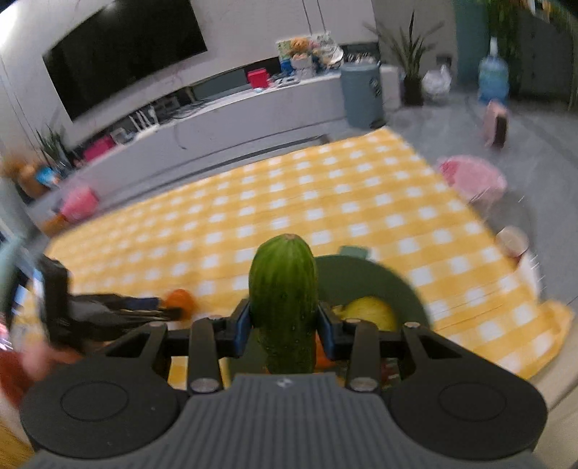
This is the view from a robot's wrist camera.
Query: What's the 3D distance the surface at (114, 64) to the surface at (451, 334)? (Unit: cm) Leave out the unit.
Result: 221
Query: Range to the surface at (243, 18)? (Unit: cm) Leave out the unit.
Result: 132
Query: is the camera less than 10 cm away from the surface at (467, 329)
Result: Nope.
